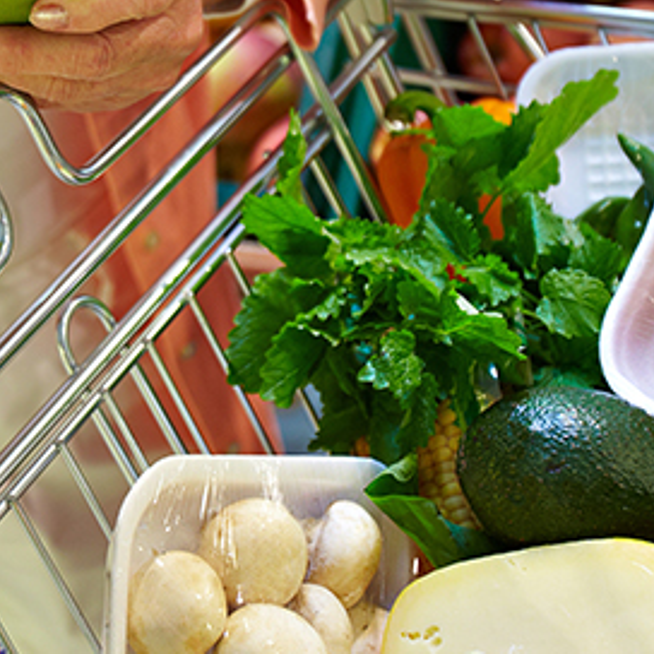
How far does the avocado lie from the point of view of this shot? Reply in plain English.

The camera is 0.570 m from the avocado.

Give me the width of the green vegetable at x=436, y=294, please. Reply in plain English.

Close to 0.139 m.

Measure the green vegetable at x=436, y=294 to the corn cob at x=446, y=470, straight line. Reply in plain English.

It's about 0.070 m.

Which is closer to the camera if you compare the green vegetable at x=436, y=294 and the plastic packaging at x=633, y=114? Reply in plain English.

The green vegetable is closer.

